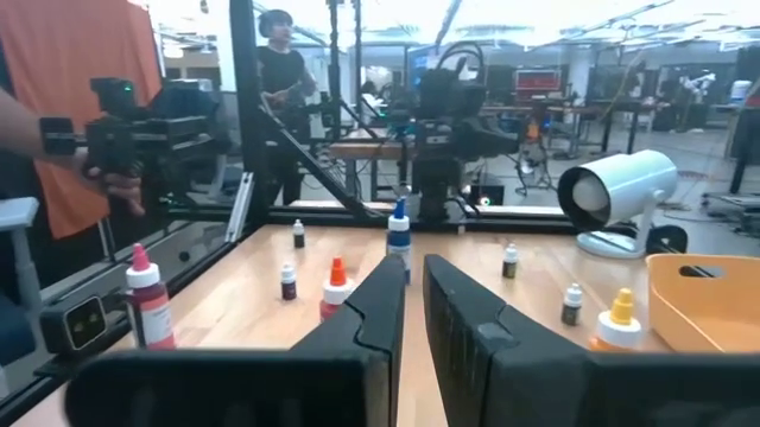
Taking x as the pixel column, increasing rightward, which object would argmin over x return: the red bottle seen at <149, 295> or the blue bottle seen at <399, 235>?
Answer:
The red bottle.
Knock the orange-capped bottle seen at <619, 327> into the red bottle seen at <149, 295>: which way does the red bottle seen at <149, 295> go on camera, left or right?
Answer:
Left.
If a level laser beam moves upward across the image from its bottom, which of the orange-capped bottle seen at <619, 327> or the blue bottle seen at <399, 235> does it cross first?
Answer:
The orange-capped bottle.
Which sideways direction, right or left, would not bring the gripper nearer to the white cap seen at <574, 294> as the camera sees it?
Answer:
Left.
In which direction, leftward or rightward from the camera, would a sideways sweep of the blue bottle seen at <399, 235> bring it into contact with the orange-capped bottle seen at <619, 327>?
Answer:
Rightward.
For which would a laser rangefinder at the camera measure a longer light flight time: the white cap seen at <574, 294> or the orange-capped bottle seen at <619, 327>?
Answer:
The white cap.
